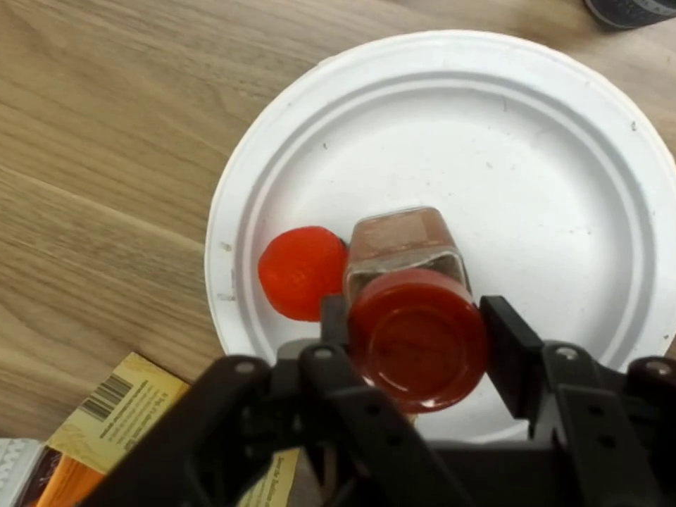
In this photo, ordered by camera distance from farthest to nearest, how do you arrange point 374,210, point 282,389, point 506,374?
point 374,210, point 506,374, point 282,389

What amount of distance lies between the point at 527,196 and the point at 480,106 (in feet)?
0.16

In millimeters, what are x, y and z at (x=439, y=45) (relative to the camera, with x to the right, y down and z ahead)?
(41, -85, 212)

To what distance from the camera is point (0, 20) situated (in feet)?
0.79

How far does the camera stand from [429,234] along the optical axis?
0.20 meters

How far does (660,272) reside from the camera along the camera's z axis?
0.23m

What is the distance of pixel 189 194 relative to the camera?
0.26m

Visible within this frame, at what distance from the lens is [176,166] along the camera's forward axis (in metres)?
0.26

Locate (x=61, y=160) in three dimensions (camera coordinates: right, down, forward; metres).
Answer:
(-0.141, -0.048, 0.259)

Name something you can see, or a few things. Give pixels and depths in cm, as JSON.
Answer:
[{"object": "white plate", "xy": [650, 211], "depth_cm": 22.5}, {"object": "orange ball", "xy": [303, 272], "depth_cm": 22.4}]

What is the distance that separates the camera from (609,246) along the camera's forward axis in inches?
9.65

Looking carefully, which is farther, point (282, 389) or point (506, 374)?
point (506, 374)

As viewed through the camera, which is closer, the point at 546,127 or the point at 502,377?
the point at 502,377

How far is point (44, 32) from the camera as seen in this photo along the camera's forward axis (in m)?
0.24

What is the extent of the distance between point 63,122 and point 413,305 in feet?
0.68

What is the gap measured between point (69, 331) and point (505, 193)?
9.65 inches

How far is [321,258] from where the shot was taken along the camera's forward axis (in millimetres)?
225

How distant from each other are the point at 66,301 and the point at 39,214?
0.164 ft
